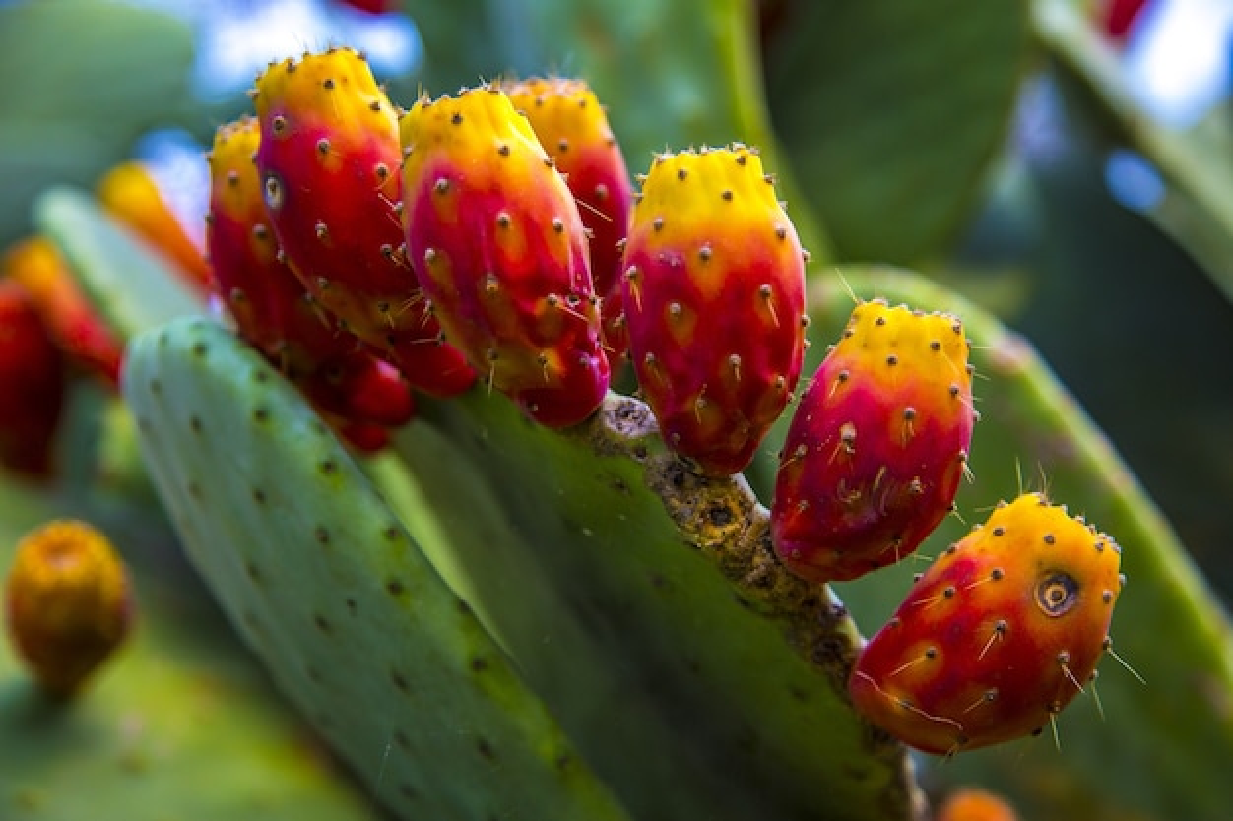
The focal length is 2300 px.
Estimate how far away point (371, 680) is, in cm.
48.0
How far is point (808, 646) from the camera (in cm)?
44.8
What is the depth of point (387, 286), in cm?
45.9
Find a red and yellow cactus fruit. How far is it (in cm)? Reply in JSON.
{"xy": [347, 209], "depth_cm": 45.2}
